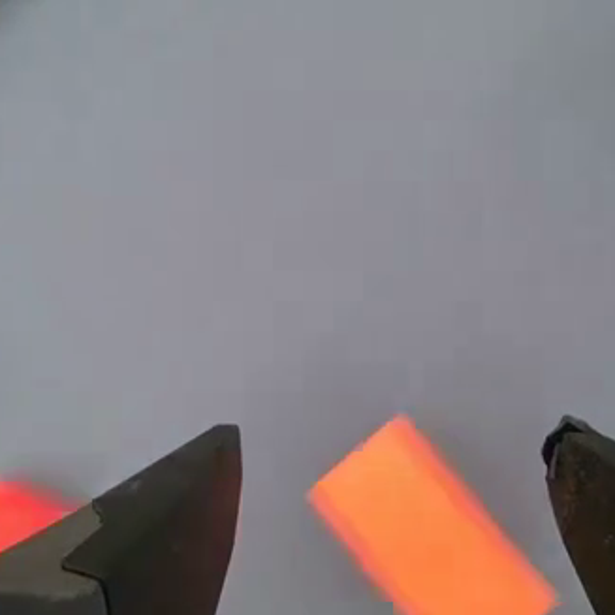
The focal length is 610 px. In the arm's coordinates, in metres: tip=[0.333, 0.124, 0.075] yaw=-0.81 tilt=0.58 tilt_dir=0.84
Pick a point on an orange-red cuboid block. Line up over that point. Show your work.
Orange-red cuboid block: at (431, 548)
Going straight down, the gripper lands at: (387, 461)
Error right in the image ≈ 0.010 m
Error up in the image ≈ -0.021 m
Image right, in the arm's axes = (cos(yaw), sin(yaw)) = (cos(-0.81), sin(-0.81)) = (0.689, -0.724)
Image up, in the arm's axes = (-sin(yaw), cos(yaw)) = (0.724, 0.689)
Move = error right · image right + error up · image up = 0.010 · (0.689, -0.724) + (-0.021) · (0.724, 0.689) = (-0.008, -0.022) m
Goal = tip + move = (0.333, 0.124) + (-0.008, -0.022) = (0.325, 0.102) m
Length of the move = √((-0.008)² + (-0.022)²) = 0.023 m
Lined up before moving (within 0.02 m)? 0.023 ≥ 0.02, so no
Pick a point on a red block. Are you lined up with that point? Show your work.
Red block: at (2, 518)
Going straight down, the gripper lands at: (387, 461)
Error right in the image ≈ -0.112 m
Error up in the image ≈ -0.015 m
Image right, in the arm's axes = (cos(yaw), sin(yaw)) = (cos(-0.81), sin(-0.81)) = (0.689, -0.724)
Image up, in the arm's axes = (-sin(yaw), cos(yaw)) = (0.724, 0.689)
Move = error right · image right + error up · image up = -0.112 · (0.689, -0.724) + (-0.015) · (0.724, 0.689) = (-0.088, 0.071) m
Goal = tip + move = (0.333, 0.124) + (-0.088, 0.071) = (0.245, 0.195) m
Length of the move = √((-0.088)² + 0.071²) = 0.113 m
Lined up (within 0.02 m)? 0.113 ≥ 0.02, so no
